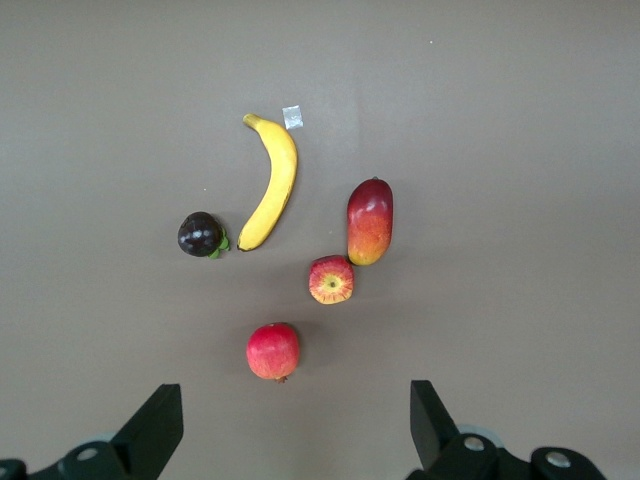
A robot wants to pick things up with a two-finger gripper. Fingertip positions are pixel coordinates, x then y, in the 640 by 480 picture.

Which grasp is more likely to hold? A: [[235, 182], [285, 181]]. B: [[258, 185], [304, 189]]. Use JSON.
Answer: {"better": "B", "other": "finger_hits_object"}

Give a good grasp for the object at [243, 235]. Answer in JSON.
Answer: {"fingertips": [[262, 184], [302, 187]]}

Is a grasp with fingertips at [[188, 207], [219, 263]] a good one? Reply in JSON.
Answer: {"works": true}

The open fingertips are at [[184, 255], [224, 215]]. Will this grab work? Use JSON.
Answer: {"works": true}

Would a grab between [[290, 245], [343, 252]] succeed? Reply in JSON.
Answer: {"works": false, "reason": "slips"}

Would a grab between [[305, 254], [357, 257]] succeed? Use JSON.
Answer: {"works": false, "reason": "slips"}

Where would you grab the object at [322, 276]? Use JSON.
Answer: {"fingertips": [[303, 276], [359, 276]]}

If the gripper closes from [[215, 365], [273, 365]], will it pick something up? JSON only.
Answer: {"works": false, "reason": "finger_hits_object"}

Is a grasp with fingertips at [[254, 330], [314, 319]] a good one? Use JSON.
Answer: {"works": false, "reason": "slips"}

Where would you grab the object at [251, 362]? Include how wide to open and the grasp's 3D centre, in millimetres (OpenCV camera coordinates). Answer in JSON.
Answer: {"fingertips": [[243, 352], [302, 349]], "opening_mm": 85, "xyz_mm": [-73, 155, 564]}

